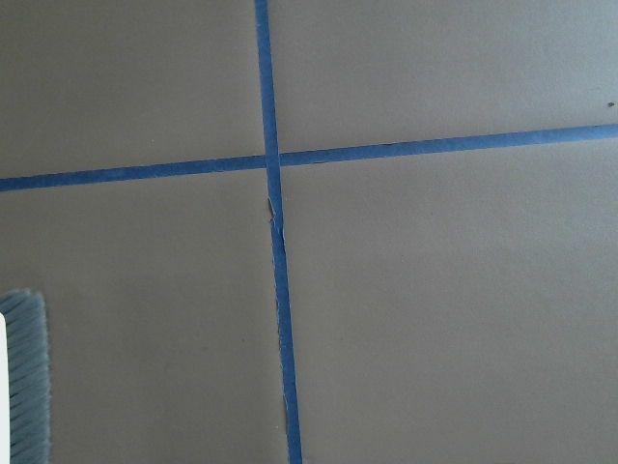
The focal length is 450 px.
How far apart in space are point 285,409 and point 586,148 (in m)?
0.30

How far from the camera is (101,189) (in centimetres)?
34.4

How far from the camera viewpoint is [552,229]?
33.4 cm

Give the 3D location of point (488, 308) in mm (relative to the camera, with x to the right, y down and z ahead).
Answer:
(133, 58, 334)

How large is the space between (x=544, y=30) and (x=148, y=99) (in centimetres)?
30.8

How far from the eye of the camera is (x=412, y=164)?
1.110 feet

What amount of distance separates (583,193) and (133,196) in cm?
34.1

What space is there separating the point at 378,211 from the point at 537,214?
0.12 m

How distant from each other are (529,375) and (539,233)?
0.11 m

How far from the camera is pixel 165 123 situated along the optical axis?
34.4 centimetres

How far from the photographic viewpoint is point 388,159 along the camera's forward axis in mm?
339

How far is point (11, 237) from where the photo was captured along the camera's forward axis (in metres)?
0.34

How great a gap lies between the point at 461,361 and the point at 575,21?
0.892 feet

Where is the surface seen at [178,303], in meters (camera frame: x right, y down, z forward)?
(-0.100, 0.055, 0.340)

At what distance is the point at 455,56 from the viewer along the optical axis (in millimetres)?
340

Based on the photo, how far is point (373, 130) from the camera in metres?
0.34

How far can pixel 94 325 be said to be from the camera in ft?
1.12

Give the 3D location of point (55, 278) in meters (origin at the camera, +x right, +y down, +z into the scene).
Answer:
(-0.196, 0.037, 0.343)
